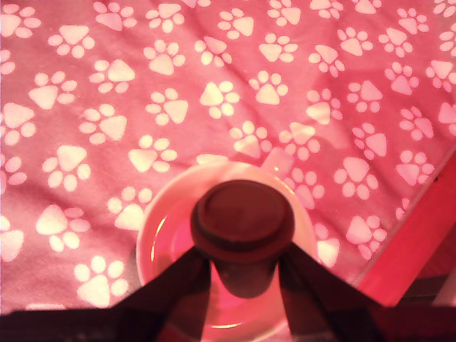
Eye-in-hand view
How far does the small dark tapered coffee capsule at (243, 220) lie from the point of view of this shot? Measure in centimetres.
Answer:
The distance from the camera to the small dark tapered coffee capsule at (243, 220) is 10.2 centimetres.
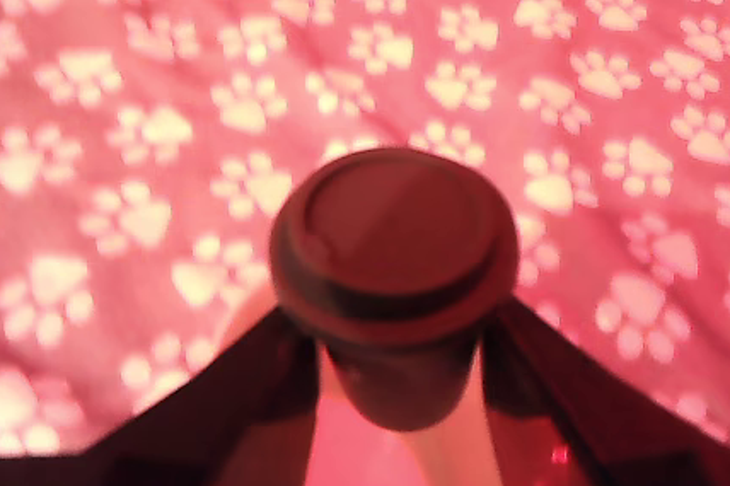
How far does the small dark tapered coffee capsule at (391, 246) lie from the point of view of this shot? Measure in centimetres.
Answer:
The distance from the camera to the small dark tapered coffee capsule at (391, 246) is 9.9 centimetres.
